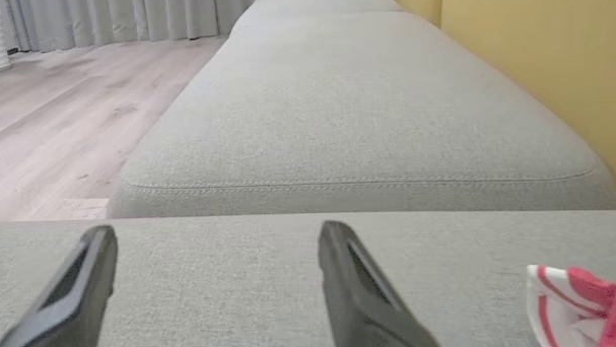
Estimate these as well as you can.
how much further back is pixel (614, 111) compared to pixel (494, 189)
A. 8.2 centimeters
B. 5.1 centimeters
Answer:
A
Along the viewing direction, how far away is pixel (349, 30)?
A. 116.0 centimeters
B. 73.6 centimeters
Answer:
A
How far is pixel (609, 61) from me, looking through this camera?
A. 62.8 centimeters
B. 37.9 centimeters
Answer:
A
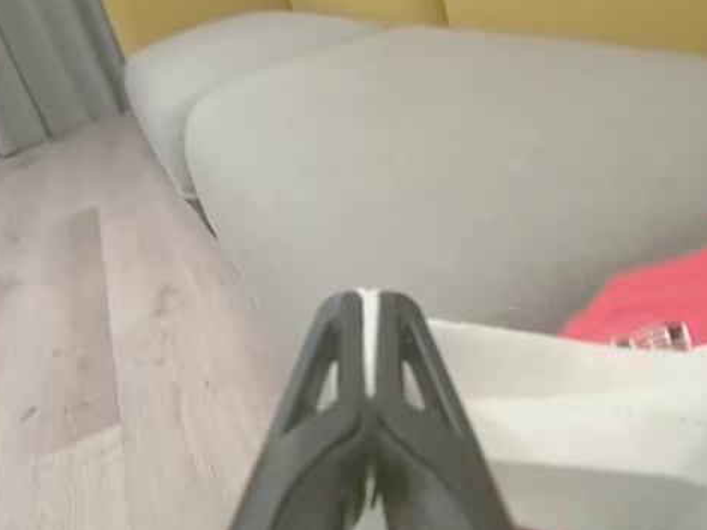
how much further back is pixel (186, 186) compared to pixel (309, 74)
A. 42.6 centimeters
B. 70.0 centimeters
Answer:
A
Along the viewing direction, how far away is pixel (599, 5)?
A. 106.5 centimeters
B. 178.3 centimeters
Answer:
A
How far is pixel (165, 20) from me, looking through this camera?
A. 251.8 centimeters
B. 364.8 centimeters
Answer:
A
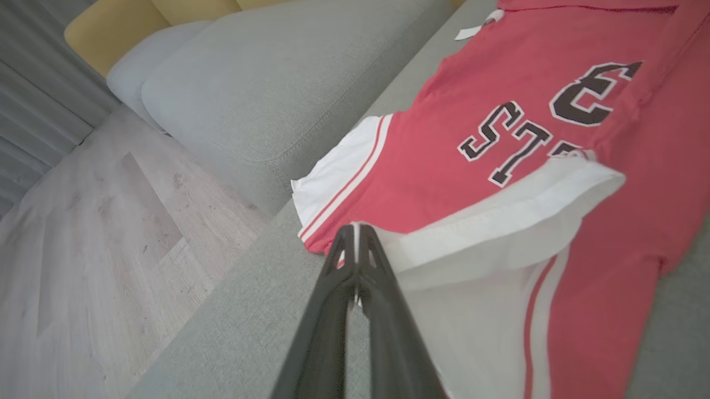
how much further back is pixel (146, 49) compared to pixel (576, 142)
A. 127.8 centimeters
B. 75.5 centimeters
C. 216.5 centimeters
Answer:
A
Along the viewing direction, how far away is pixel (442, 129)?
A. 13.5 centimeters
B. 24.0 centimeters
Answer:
B
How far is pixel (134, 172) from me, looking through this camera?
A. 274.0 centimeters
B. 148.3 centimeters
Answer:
B
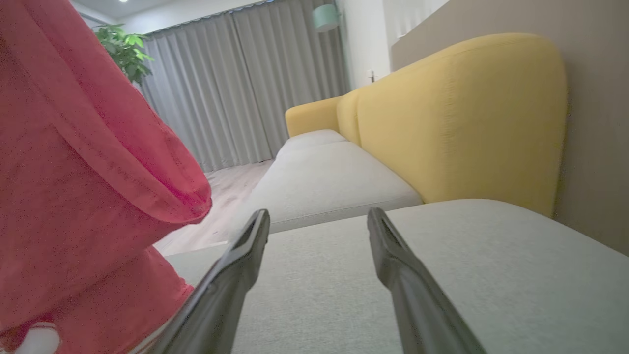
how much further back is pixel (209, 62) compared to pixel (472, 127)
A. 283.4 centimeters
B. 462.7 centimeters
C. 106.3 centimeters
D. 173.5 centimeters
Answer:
A
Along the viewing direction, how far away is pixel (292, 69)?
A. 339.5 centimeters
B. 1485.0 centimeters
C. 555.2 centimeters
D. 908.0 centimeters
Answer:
A
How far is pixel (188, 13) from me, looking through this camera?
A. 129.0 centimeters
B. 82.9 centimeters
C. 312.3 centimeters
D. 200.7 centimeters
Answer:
C
